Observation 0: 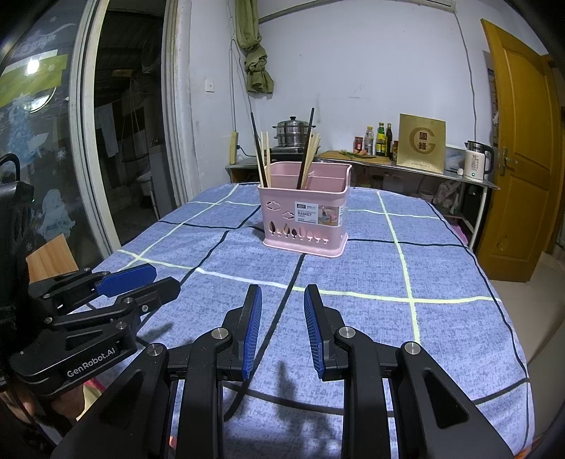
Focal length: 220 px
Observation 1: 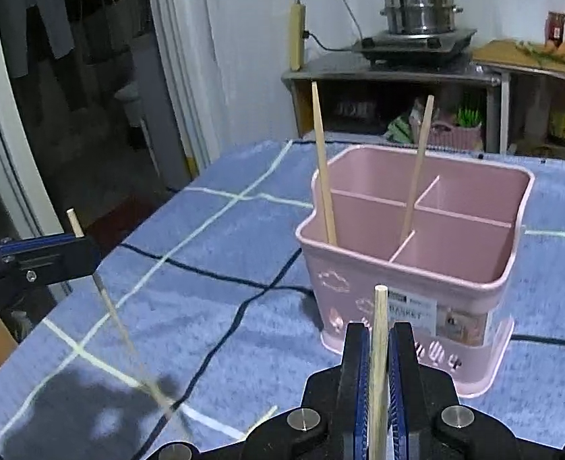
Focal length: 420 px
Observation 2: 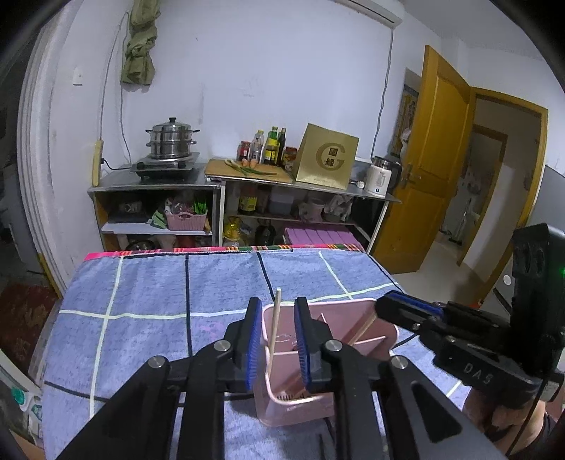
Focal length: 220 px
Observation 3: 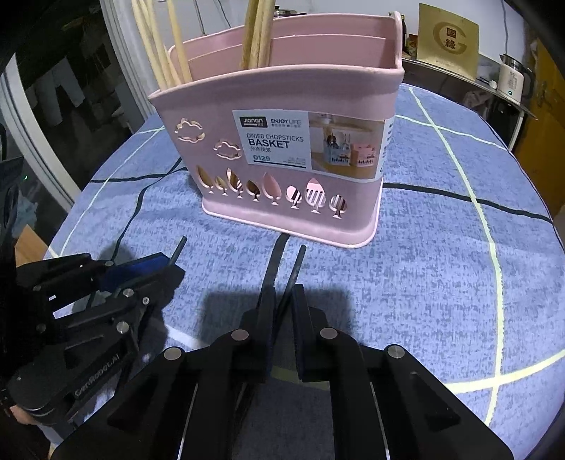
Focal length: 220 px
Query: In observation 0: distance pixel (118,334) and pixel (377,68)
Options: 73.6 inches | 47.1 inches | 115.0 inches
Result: 73.6 inches
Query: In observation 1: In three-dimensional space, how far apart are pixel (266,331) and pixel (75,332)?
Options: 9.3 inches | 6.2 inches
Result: 9.3 inches
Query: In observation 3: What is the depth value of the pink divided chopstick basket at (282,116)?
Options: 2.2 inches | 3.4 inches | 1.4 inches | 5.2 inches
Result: 3.4 inches
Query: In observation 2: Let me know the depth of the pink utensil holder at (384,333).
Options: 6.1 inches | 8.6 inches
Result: 8.6 inches
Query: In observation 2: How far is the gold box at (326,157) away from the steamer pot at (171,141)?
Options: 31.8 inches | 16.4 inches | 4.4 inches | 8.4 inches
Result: 31.8 inches
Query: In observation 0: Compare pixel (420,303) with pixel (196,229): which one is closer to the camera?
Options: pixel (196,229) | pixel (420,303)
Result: pixel (420,303)
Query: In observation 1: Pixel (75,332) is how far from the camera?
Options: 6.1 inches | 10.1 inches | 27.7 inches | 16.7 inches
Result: 16.7 inches
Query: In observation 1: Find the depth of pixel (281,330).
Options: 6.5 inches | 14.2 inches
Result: 14.2 inches
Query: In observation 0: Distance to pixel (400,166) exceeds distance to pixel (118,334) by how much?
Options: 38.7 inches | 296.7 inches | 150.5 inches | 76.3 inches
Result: 38.7 inches
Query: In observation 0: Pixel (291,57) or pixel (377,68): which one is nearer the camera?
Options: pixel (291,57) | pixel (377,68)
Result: pixel (377,68)
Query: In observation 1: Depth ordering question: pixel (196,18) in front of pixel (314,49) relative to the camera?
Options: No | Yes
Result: Yes
